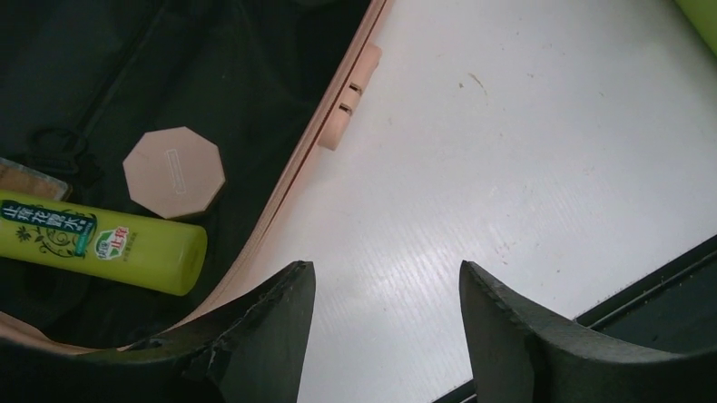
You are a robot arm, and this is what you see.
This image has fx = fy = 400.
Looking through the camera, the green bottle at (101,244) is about 10.0 in away.
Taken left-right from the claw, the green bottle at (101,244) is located 7.3 in to the left.
